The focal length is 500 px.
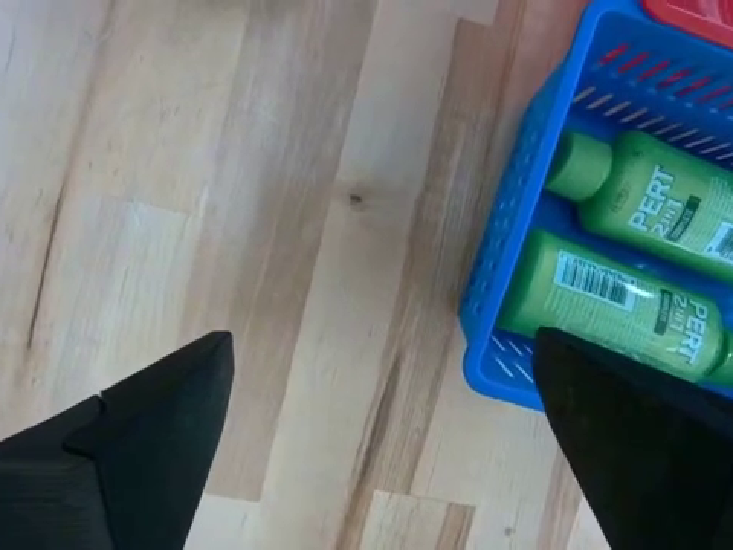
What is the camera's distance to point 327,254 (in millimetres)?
185

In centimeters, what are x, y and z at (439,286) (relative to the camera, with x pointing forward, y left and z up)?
(19.3, -2.8, -0.4)

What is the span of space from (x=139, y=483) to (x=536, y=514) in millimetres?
189

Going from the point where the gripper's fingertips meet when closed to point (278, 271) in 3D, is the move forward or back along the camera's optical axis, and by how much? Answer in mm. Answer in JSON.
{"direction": "forward", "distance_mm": 74}

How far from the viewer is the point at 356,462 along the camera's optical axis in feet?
0.643

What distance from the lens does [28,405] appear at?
0.176 m

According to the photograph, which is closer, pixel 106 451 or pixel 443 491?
pixel 106 451

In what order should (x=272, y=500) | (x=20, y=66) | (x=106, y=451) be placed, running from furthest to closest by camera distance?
(x=272, y=500)
(x=20, y=66)
(x=106, y=451)

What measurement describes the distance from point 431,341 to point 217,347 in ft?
0.373

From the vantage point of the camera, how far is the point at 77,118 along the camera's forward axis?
16.8 cm

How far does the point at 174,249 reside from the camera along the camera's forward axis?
17.7 centimetres

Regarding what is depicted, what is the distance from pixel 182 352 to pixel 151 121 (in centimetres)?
11.3

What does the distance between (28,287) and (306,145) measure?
0.112m

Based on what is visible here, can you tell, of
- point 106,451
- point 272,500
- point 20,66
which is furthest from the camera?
point 272,500

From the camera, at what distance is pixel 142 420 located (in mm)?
67

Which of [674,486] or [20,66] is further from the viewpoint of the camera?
[20,66]

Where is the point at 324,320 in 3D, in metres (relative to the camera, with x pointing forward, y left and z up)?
(0.188, 0.016, -0.017)

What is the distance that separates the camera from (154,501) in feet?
0.233

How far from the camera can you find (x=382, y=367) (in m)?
0.193

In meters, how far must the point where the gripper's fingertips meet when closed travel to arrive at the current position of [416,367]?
0.088

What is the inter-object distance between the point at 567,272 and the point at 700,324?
55mm

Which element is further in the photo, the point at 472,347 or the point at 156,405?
the point at 472,347

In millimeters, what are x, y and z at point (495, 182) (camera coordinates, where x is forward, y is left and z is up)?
(192, -49, 35)

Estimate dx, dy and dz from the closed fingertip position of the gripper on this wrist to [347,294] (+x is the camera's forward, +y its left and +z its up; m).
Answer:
(0.079, 0.013, 0.011)

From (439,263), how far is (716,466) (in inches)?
5.21

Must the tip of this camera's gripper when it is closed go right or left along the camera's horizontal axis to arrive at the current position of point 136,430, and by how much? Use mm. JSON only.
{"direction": "left", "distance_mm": 37}

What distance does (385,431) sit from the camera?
0.644 feet
